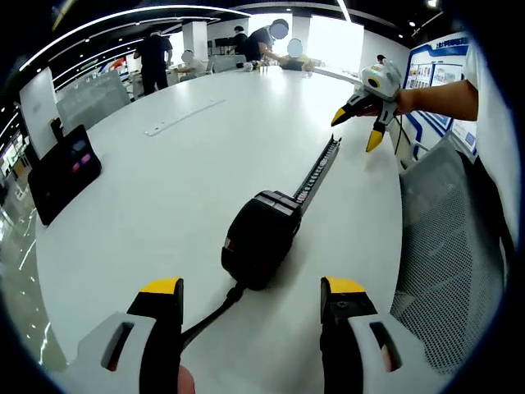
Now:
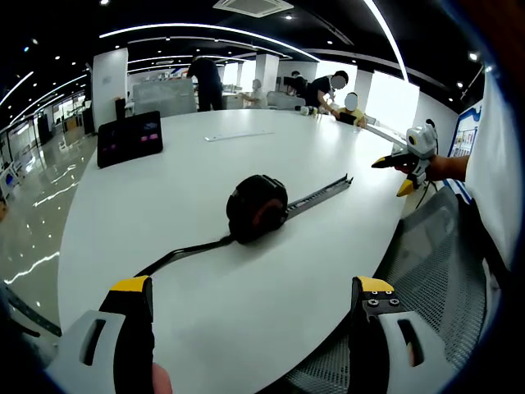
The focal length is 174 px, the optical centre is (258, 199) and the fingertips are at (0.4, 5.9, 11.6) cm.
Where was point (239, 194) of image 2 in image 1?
[236, 245]
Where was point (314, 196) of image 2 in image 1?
[312, 178]
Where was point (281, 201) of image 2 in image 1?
[296, 224]
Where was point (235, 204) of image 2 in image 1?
[234, 256]
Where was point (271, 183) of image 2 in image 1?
[282, 208]
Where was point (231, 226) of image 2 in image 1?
[235, 277]
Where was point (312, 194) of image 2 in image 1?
[308, 176]
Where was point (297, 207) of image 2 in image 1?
[300, 202]
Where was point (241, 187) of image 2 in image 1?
[236, 230]
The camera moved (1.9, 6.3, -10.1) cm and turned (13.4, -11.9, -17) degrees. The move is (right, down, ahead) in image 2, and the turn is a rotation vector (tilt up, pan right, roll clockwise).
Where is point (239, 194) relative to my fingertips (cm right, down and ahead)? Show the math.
Same point in image 1: (236, 245)
Lens distortion: small
With the camera's turn undone = (236, 245) rotated by (-13.4, 11.9, 17) degrees = (252, 287)
Shift in y = 287 - 194 = 93 px
Pixels from centre = 287 - 199 = 88 px
Depth = (focal length * move down - pixels from centre * move ahead) / shift = (174 * 6.3 - 88 * (-10.1)) / 93 = (1096.2 - (-888.8)) / 93 = 1985 / 93 = 21.3 cm
Right of the camera = (x - centre x) * depth / focal length = (239 - 258) * 21.3 / 174 = -2.3 cm
Down from the camera = (y - centre y) * depth / focal length = (194 - 199) * 21.3 / 174 = -0.6 cm
Offset = (right, down, depth) - fingertips = (-2.3, -0.6, 21.3) - (0.4, 5.9, 11.6) = (-2.7, -6.5, 9.7) cm
Between the fingers? no
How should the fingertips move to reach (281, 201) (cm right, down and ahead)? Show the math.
Same point in image 1: (296, 224)
Lens distortion: small
With the camera's turn undone = (296, 224) rotated by (-13.4, 11.9, 17) degrees = (323, 288)
Shift in y = 288 - 201 = 87 px
Pixels from centre = 288 - 199 = 89 px
Depth = (focal length * move down - pixels from centre * move ahead) / shift = (174 * 6.3 - 89 * (-10.1)) / 87 = (1096.2 - (-898.9)) / 87 = 1995.1 / 87 = 22.9 cm
Right of the camera = (x - centre x) * depth / focal length = (281 - 258) * 22.9 / 174 = 3.0 cm
Down from the camera = (y - centre y) * depth / focal length = (201 - 199) * 22.9 / 174 = 0.3 cm
Offset = (right, down, depth) - fingertips = (3.0, 0.3, 22.9) - (0.4, 5.9, 11.6) = (2.6, -5.6, 11.3) cm
Between the fingers? no
